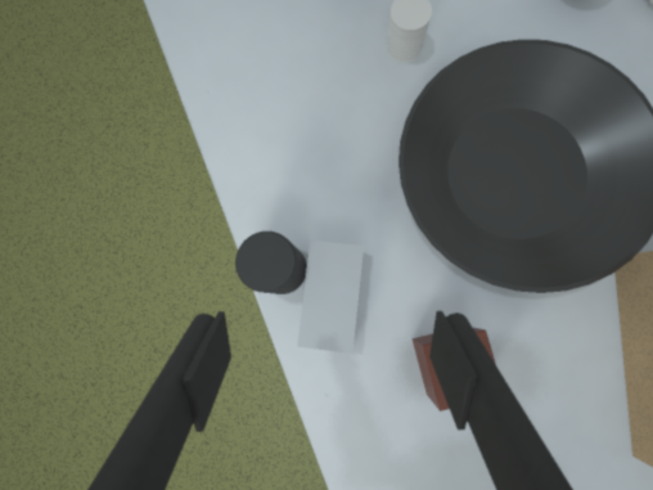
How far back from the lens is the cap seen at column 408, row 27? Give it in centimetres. 21.2 centimetres.
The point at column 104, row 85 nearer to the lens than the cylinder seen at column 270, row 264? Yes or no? No.
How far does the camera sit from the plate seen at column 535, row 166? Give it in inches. 8.6 inches.
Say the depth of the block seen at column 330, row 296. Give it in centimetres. 19.4 centimetres.
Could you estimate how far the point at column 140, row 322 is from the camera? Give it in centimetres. 92.8 centimetres.
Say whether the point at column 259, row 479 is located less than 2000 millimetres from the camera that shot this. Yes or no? Yes.
